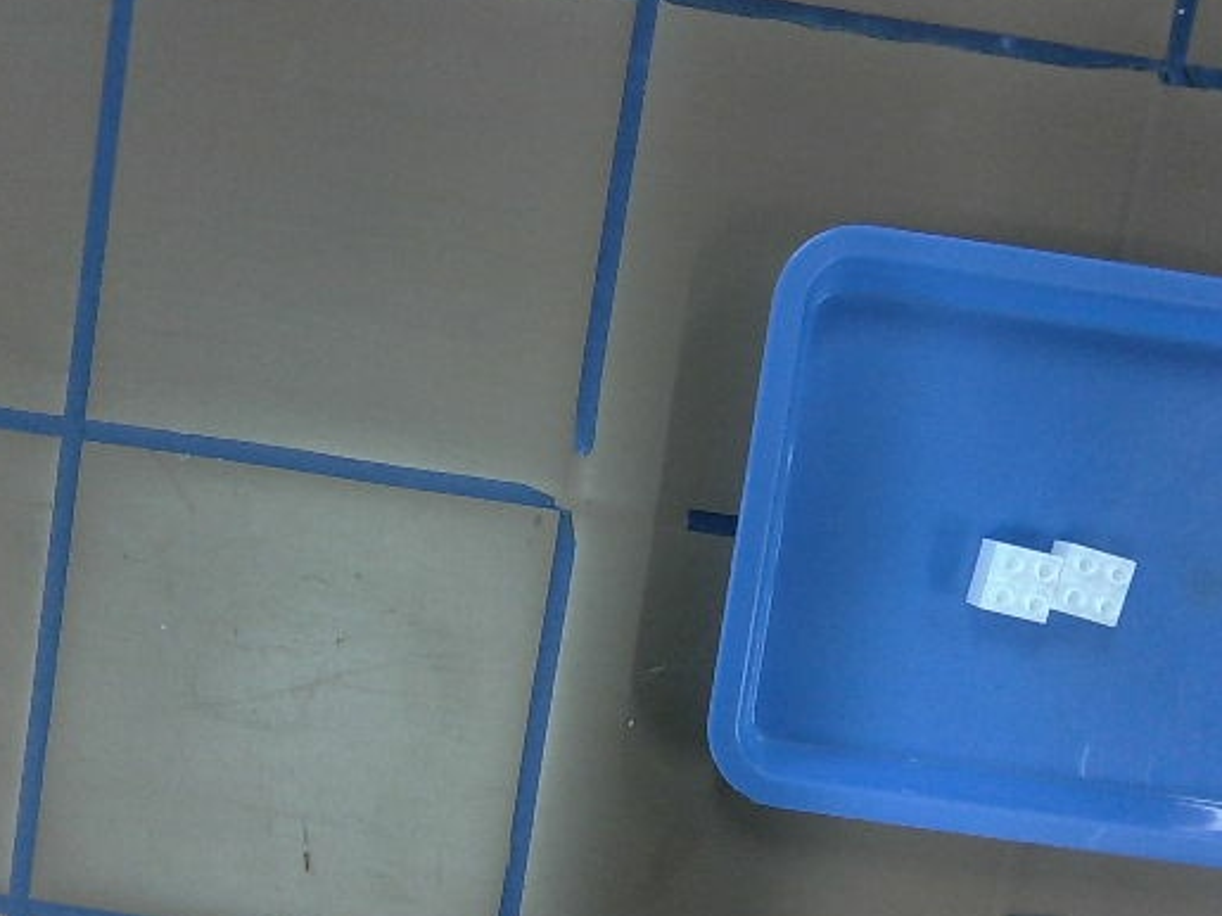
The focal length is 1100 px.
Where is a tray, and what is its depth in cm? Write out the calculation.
Pixel: (962, 392)
Opposite edges: (1017, 837), (1096, 261)
Span in the image = √((1096 - 1017)² + (837 - 261)²) = 581 px
Physical span ≈ 26.3 cm
Distance from the camera = focal length · physical span / span in the image = 1100 · 26.3 / 581 = 49.8 cm
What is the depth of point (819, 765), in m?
0.52
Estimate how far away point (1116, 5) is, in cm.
50.5
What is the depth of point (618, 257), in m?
0.52
